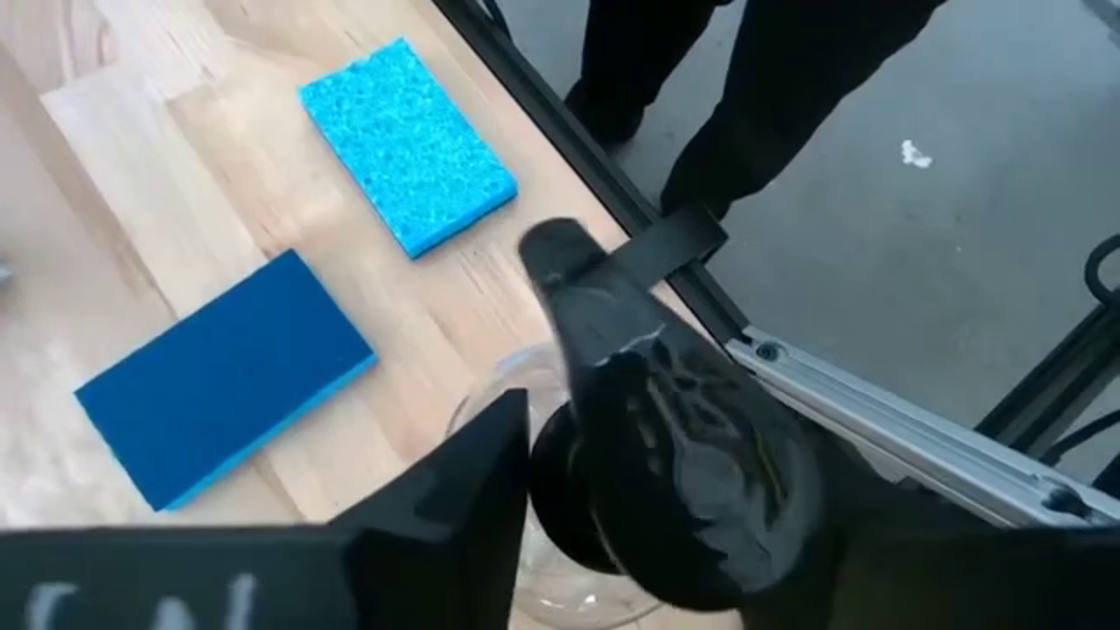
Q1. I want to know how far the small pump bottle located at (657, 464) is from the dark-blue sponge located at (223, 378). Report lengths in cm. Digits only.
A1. 23.7

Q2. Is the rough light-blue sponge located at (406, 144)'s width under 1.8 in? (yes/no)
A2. no

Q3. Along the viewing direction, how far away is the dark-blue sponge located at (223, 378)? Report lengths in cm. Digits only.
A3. 24.1

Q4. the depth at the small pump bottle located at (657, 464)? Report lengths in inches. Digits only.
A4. 2.5

